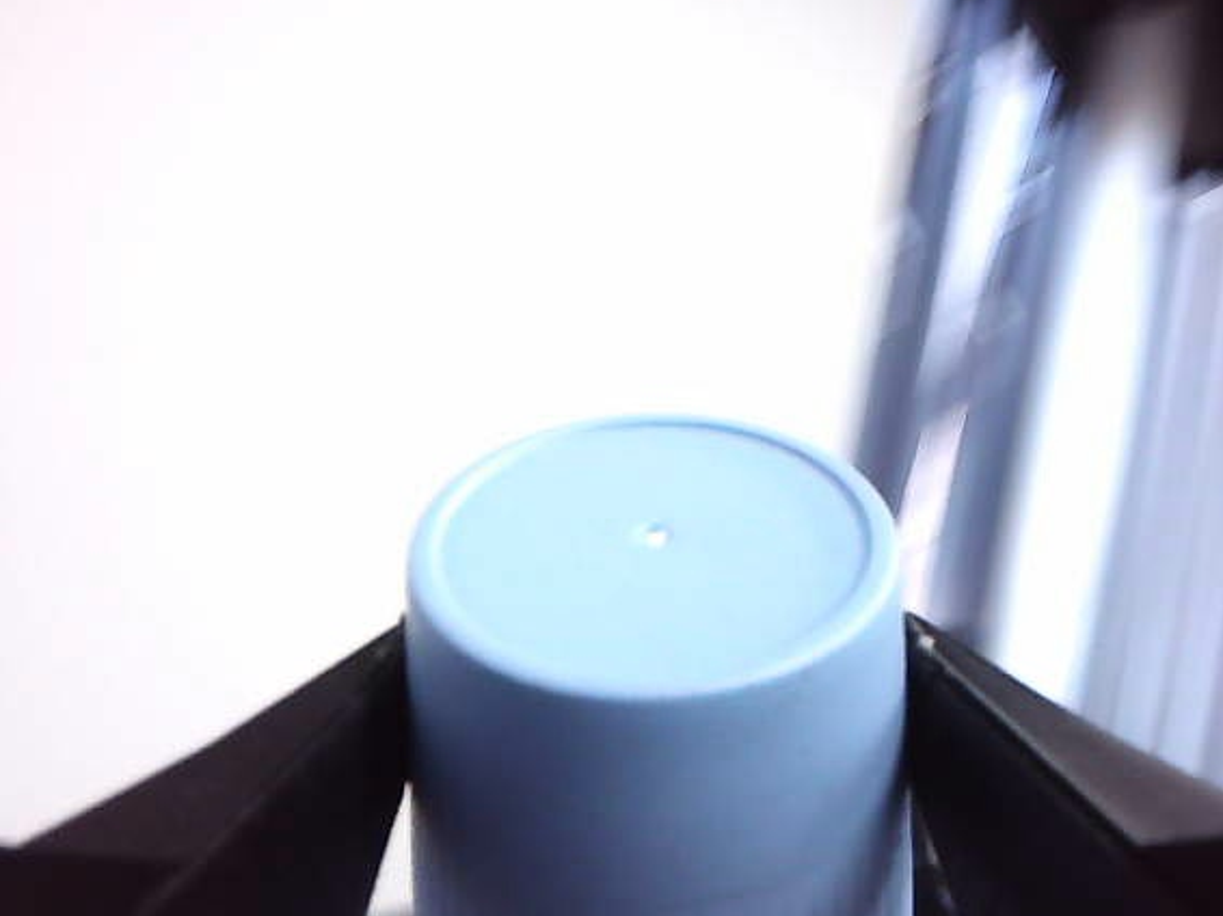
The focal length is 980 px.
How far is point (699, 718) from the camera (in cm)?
9.2
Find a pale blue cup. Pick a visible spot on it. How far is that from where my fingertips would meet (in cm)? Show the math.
Where the fingertips would meet: at (655, 648), depth ≈ 13.3 cm
Pale blue cup: at (660, 668), depth ≈ 9.4 cm
Forward = object depth - fingertip depth = 9.4 - 13.3 = -3.9 cm
Right of the fingertips ≈ 0.0 cm
Down from the fingertips ≈ -0.6 cm
Straight-line distance = sqrt(forward^2 + right^2 + down^2) = sqrt((-3.9)^2 + 0.0^2 + (-0.6)^2) = 3.9 cm
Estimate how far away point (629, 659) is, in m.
0.10
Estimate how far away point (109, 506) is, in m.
0.63
